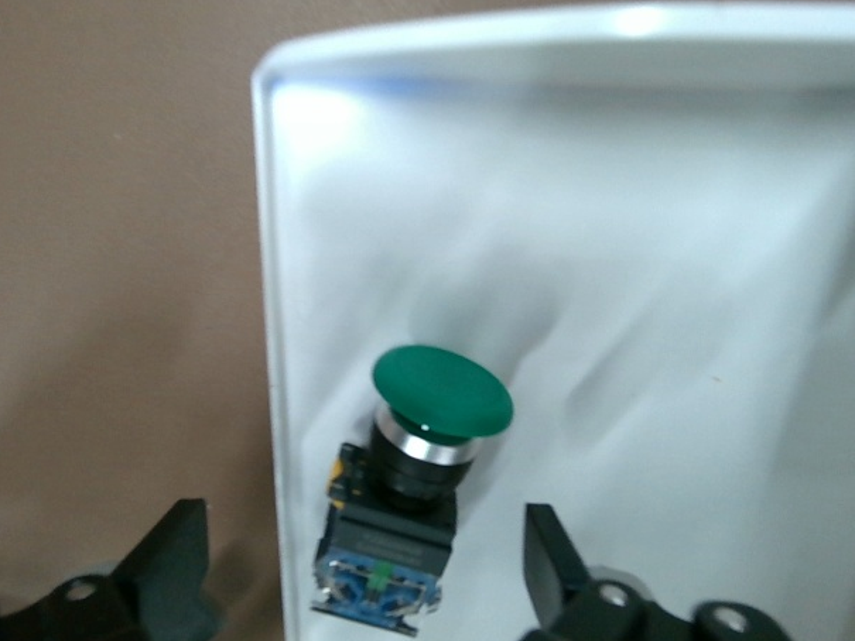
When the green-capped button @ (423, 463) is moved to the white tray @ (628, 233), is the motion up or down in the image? Up
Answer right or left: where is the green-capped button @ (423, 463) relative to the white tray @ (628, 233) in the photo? Left
